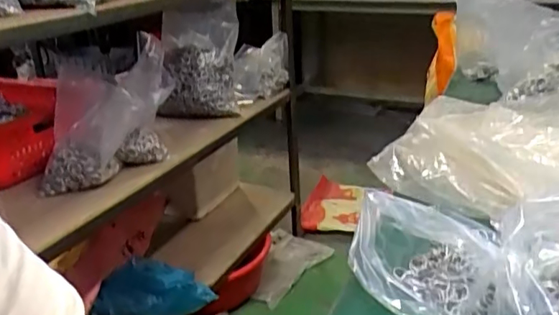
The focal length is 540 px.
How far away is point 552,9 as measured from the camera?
1275 mm

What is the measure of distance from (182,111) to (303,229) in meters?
0.727

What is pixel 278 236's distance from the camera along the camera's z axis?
1.921 metres

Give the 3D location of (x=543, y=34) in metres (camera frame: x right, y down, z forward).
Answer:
(0.527, -0.244, 1.087)

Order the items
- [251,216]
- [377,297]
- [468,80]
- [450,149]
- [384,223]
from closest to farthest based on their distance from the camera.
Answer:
[377,297], [384,223], [450,149], [468,80], [251,216]

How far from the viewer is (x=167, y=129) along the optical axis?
131.7 cm

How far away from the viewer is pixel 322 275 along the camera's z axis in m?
1.717

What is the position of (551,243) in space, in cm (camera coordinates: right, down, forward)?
(27.2, 8.6, 54.4)

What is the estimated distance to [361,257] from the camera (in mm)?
554

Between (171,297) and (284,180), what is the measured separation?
1012mm

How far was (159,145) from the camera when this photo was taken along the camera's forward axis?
4.036ft

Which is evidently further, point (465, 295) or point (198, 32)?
point (198, 32)

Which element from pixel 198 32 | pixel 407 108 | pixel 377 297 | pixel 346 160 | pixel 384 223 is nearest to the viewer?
pixel 377 297

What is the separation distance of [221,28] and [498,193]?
3.137ft

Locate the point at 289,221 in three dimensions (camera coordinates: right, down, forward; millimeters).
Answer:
(37, 225, 1932)

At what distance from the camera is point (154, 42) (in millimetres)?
1798

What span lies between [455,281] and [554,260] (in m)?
0.107

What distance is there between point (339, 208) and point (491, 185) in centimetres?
134.8

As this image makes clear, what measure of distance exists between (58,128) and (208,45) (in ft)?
1.664

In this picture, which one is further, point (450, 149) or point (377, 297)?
point (450, 149)

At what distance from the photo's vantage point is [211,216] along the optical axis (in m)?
1.649

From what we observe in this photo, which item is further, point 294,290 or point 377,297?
point 294,290

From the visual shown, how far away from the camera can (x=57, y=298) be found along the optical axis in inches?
10.83
